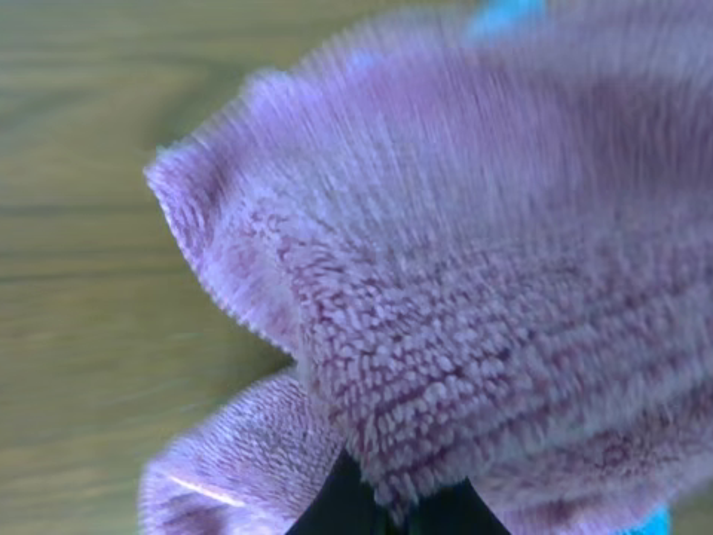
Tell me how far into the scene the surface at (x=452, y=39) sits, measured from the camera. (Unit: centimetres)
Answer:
21.7 cm
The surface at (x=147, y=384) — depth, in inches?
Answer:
7.8 in
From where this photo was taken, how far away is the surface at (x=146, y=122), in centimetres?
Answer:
23.2 cm
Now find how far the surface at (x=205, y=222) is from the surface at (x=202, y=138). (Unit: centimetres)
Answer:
4.2 cm
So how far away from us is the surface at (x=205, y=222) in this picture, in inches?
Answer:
8.2 in
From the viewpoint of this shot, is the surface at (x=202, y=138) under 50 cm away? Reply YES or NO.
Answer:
YES
